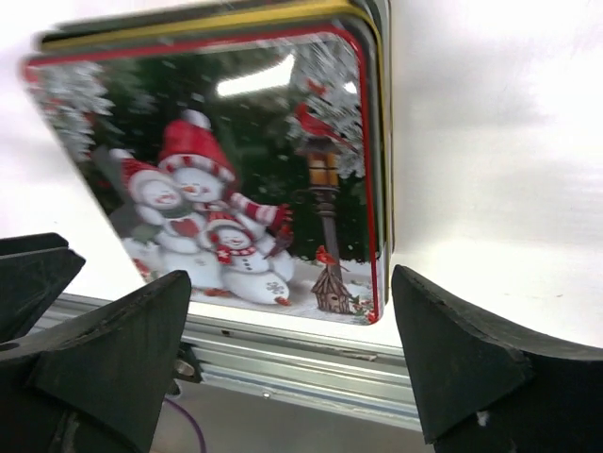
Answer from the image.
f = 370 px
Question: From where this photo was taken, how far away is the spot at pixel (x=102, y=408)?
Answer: 8.4cm

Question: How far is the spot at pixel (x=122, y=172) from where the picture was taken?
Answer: 19.8cm

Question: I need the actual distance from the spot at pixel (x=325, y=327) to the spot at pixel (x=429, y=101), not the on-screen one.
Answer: 21.1cm

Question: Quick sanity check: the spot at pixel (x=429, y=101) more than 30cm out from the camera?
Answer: no

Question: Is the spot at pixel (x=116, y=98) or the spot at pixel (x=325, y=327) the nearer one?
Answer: the spot at pixel (x=116, y=98)

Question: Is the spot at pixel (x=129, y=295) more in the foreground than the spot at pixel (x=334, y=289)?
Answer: yes

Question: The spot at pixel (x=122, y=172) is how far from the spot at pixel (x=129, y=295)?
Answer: 10.9cm

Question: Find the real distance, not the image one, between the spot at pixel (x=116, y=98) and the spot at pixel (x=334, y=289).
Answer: 14.6cm

